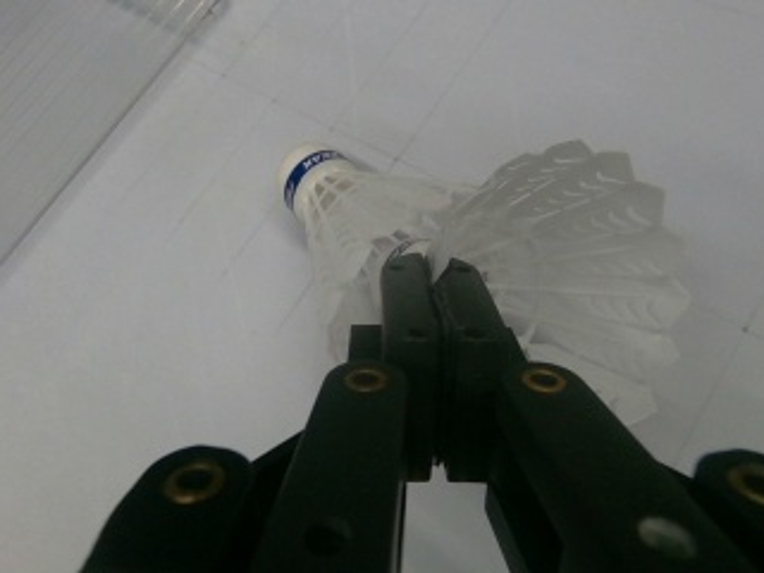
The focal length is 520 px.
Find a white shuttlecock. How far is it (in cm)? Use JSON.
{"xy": [564, 242], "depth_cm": 13.0}
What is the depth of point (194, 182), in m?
0.204
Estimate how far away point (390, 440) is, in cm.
6.2
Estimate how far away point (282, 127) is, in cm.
20.3
